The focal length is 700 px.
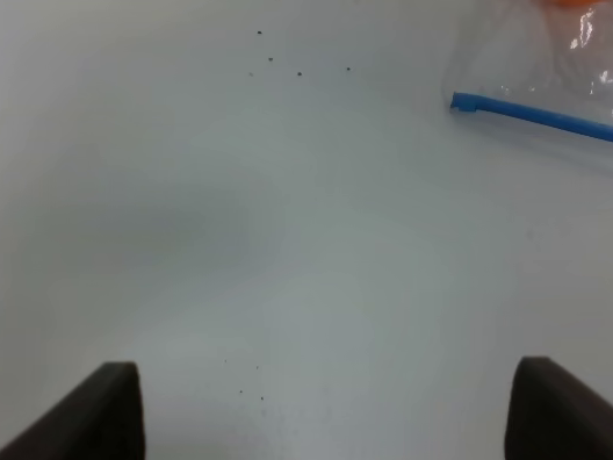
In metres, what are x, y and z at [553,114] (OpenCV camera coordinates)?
(0.156, -0.073, 0.450)

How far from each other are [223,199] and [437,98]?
151mm

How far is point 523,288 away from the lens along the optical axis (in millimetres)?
415

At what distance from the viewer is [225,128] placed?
44.6 cm

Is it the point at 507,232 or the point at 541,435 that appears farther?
the point at 507,232

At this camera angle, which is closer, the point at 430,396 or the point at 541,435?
the point at 541,435

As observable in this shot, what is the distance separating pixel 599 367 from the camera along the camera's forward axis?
401 mm

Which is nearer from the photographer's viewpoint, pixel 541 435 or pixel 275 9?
pixel 541 435

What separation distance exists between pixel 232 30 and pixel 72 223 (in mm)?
163

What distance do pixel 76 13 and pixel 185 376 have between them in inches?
9.94

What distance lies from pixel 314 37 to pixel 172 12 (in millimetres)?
96

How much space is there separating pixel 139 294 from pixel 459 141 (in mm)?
217

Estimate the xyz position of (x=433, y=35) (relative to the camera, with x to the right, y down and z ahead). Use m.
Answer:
(0.083, -0.128, 0.466)

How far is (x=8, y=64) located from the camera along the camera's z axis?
0.460m

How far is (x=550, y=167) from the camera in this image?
0.439 meters

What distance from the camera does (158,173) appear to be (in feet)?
1.432

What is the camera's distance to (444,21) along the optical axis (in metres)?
0.469

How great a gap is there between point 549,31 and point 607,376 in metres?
0.223

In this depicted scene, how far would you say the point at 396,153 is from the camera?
441mm

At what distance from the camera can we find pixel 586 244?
0.424 m

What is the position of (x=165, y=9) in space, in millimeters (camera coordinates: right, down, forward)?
(-94, -146, 473)
